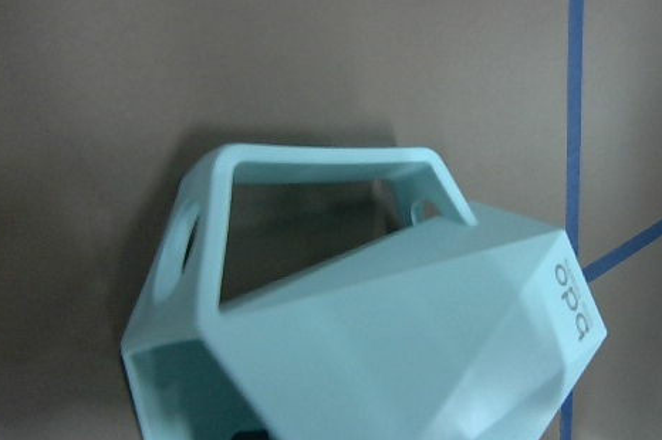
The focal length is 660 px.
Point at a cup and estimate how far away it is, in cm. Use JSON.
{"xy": [385, 359], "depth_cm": 13.1}
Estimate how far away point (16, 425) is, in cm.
13.8
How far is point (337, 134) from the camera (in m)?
0.185
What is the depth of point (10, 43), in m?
0.124
